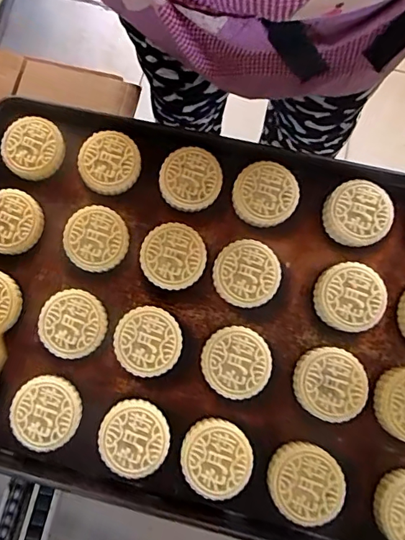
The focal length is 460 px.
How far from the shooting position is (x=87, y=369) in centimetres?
51.0

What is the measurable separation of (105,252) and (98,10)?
3.563 feet

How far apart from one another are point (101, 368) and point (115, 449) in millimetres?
83

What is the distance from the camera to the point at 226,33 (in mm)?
452

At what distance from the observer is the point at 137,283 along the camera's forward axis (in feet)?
1.720

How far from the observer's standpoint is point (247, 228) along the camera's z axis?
53.8cm

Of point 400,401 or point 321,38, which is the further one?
point 400,401

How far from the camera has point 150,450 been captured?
0.483 m

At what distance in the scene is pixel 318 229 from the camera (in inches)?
21.62

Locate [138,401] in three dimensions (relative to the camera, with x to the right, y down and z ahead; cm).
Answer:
(-7.0, 13.4, 49.7)

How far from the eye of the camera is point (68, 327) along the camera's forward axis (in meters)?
0.486

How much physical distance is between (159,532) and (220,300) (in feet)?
0.841

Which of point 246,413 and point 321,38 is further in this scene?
point 246,413

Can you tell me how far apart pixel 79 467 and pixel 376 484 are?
30.3 centimetres

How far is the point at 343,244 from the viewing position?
0.544 metres

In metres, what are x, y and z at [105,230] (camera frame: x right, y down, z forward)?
(-0.108, -0.045, 0.502)

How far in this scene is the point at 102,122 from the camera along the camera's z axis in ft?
1.725

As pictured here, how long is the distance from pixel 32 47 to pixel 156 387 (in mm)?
1182

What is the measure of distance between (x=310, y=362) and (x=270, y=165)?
0.703ft

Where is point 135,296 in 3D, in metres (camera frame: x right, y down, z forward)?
(-0.078, 0.027, 0.519)

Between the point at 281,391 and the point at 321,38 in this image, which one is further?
the point at 281,391
